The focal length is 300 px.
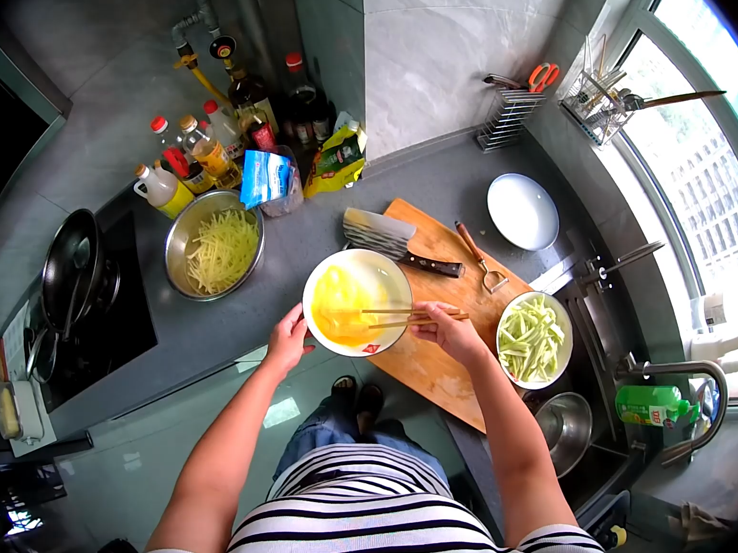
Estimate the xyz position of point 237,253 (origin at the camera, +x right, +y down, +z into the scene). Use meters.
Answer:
(-0.278, -0.051, 0.581)

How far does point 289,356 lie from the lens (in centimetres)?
45.4

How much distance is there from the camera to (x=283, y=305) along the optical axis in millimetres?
596

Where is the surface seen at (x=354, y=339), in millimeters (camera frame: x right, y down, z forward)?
(-26, 117, 540)

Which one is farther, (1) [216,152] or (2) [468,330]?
(1) [216,152]

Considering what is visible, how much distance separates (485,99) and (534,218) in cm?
31.8

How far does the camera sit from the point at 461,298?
0.588 meters

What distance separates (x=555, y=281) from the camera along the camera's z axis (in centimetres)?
62.5

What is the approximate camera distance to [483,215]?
0.658 meters

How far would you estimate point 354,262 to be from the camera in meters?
0.580

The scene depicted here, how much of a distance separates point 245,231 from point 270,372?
0.325 meters

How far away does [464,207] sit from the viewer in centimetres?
67.0

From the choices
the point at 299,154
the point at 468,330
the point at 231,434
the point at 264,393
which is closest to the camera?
the point at 231,434

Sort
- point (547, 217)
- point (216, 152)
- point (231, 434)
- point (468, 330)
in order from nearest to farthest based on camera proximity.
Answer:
1. point (231, 434)
2. point (468, 330)
3. point (216, 152)
4. point (547, 217)

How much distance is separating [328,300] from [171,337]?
15.50 inches

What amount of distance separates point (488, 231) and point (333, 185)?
0.368m

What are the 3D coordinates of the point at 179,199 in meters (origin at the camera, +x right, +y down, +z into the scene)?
(-0.435, -0.182, 0.562)

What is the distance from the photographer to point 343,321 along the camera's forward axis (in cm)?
54.3

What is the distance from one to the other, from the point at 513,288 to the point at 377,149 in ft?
1.415

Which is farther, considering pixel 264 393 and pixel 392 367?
pixel 392 367

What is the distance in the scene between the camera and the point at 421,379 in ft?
1.795

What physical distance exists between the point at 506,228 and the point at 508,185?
10.7cm

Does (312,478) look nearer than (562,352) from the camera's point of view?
Yes
